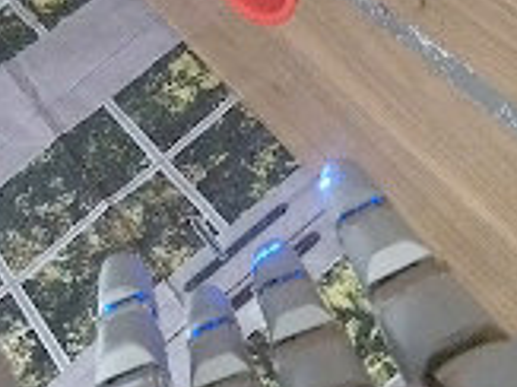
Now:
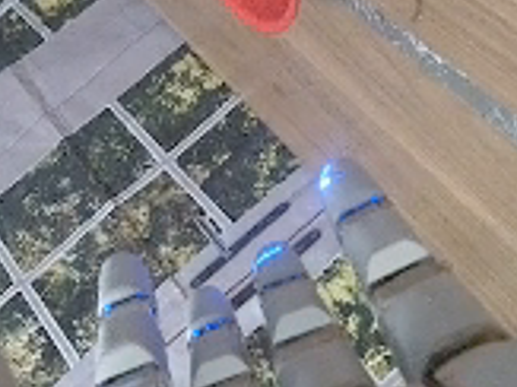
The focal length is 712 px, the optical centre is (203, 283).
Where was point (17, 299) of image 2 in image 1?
[7, 301]
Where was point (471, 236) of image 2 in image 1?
[474, 238]
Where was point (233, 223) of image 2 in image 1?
[229, 225]
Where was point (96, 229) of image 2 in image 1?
[89, 230]
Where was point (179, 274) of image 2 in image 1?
[173, 276]
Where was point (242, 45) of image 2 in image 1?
[240, 42]
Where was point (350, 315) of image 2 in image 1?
[350, 320]
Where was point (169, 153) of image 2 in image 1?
[165, 153]
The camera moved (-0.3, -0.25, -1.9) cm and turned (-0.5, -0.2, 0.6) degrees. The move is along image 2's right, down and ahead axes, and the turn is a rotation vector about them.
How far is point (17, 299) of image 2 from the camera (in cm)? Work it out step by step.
Match in image 1: (7, 301)
Lens distortion: small
Corrected for the turn = (7, 301) rotated by (0.5, 0.2, -0.6) degrees = (10, 297)
Shift in x = 10 - 17 = -7 px, too small to triangulate
Estimated depth ~ 74.4 cm
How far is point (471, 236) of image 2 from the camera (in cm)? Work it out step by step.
Match in image 1: (474, 238)
Lens distortion: small
Corrected for the turn = (474, 238) rotated by (0.5, 0.2, -0.6) degrees = (476, 229)
Shift in y = 229 - 236 = -7 px, too small to triangulate
Estimated depth ~ 50.2 cm
